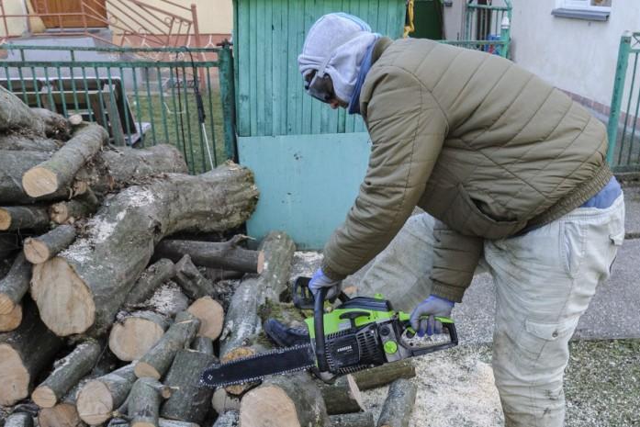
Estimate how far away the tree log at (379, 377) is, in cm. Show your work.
Edge pixels: (355, 382), (415, 366)
Physical span ≈ 33.7 cm
Span in the image = √((415 - 355)² + (382 - 366)²) = 62 px
Focal length ≈ 570 px
Distance = focal length × physical span / span in the image = 570 × 33.7 / 62 = 309.8 cm
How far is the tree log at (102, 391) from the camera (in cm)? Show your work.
Edge pixels: (75, 403), (137, 377)
Physical span ≈ 29.1 cm
Span in the image = √((137 - 75)² + (403 - 377)²) = 67 px
Distance = focal length × physical span / span in the image = 570 × 29.1 / 67 = 247.6 cm
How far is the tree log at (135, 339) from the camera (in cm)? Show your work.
Edge pixels: (118, 359), (164, 315)
Physical span ≈ 32.7 cm
Span in the image = √((164 - 118)² + (359 - 315)²) = 64 px
Distance = focal length × physical span / span in the image = 570 × 32.7 / 64 = 291.2 cm
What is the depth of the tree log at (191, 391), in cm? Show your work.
Edge pixels: (193, 350), (183, 421)
Physical span ≈ 32.6 cm
Span in the image = √((193 - 183)² + (421 - 350)²) = 72 px
Distance = focal length × physical span / span in the image = 570 × 32.6 / 72 = 258.1 cm
